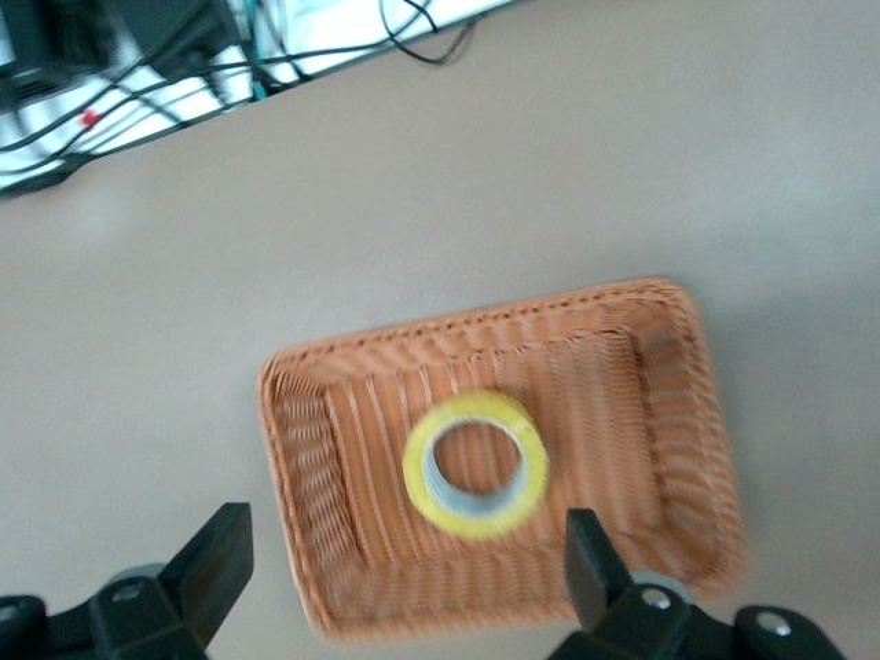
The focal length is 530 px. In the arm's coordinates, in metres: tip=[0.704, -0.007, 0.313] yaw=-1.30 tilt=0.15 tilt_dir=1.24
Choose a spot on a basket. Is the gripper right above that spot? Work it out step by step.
Basket: at (607, 363)
Spot straight below the gripper: (473, 413)
Error right in the image ≈ 0.111 m
Error up in the image ≈ 0.036 m
Image right, in the arm's axes = (cos(yaw), sin(yaw)) = (cos(-1.30), sin(-1.30)) = (0.267, -0.964)
Image up, in the arm's axes = (-sin(yaw), cos(yaw)) = (0.964, 0.267)
Move = error right · image right + error up · image up = 0.111 · (0.267, -0.964) + 0.036 · (0.964, 0.267) = (0.064, -0.097) m
New position = tip + move = (0.704, -0.007) + (0.064, -0.097) = (0.768, -0.104) m
Distance to move = √(0.064² + (-0.097)²) = 0.116 m
Lined up (within 0.02 m)? 0.116 ≥ 0.02, so no
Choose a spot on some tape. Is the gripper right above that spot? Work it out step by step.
Tape: at (465, 514)
Spot straight below the gripper: (473, 413)
Error right in the image ≈ -0.008 m
Error up in the image ≈ -0.083 m
Image right, in the arm's axes = (cos(yaw), sin(yaw)) = (cos(-1.30), sin(-1.30)) = (0.267, -0.964)
Image up, in the arm's axes = (-sin(yaw), cos(yaw)) = (0.964, 0.267)
Move = error right · image right + error up · image up = -0.008 · (0.267, -0.964) + (-0.083) · (0.964, 0.267) = (-0.082, -0.014) m
New position = tip + move = (0.704, -0.007) + (-0.082, -0.014) = (0.622, -0.021) m
Distance to move = √((-0.082)² + (-0.014)²) = 0.083 m
Lined up (within 0.02 m)? 0.083 ≥ 0.02, so no
